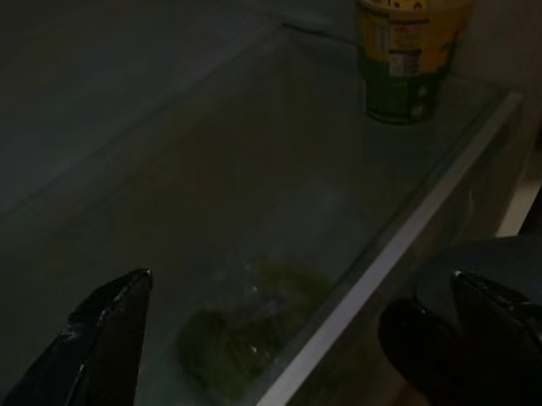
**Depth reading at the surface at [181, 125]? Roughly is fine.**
About 51 centimeters

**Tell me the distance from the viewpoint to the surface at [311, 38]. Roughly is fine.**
About 51 centimeters

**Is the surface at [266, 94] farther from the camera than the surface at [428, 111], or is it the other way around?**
The surface at [266, 94]

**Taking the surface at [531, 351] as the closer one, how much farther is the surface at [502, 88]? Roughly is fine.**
About 34 centimeters

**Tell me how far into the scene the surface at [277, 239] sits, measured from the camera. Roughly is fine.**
About 51 centimeters

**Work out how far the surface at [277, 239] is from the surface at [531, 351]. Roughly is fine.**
About 43 centimeters

